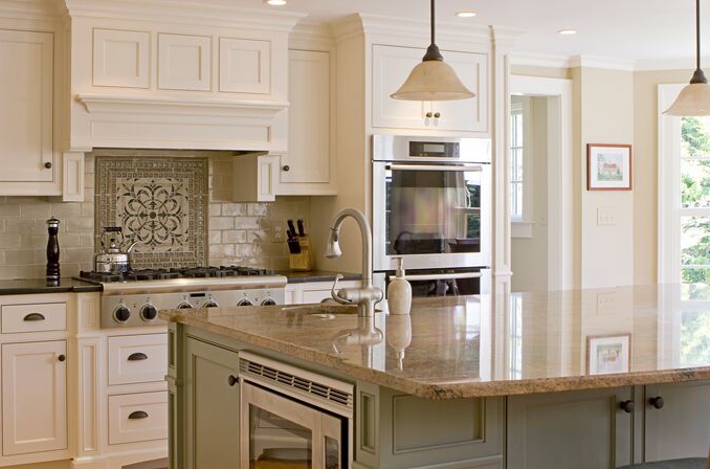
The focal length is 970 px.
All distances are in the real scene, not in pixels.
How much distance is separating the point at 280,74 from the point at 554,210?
2.44m

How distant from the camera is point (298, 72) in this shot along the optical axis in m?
5.43

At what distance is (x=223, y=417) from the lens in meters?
3.00

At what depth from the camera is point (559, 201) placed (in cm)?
666

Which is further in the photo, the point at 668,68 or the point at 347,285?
the point at 668,68

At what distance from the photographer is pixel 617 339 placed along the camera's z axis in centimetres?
250

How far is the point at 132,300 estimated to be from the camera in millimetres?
4591

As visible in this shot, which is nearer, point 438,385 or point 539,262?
point 438,385

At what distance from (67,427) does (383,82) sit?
2404 millimetres

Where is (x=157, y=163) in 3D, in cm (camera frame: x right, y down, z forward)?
(-108, -39, 538)

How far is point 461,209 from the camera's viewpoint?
5523 mm

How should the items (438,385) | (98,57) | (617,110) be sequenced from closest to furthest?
(438,385), (98,57), (617,110)

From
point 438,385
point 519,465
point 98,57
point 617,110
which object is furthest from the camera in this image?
point 617,110

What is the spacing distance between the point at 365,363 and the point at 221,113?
3.13 meters

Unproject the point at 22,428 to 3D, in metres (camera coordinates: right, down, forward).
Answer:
(-1.53, 0.90, 4.52)

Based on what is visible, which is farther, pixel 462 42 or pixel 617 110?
pixel 617 110

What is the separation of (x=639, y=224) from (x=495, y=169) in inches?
67.3

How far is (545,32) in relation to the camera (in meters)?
5.73

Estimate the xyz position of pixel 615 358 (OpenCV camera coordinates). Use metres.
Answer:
(0.59, 0.28, 2.19)

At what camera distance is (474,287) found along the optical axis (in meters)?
5.57

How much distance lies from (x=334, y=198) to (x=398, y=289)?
99.6 inches

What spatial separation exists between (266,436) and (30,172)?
265 centimetres

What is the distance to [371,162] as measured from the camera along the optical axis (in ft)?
17.3
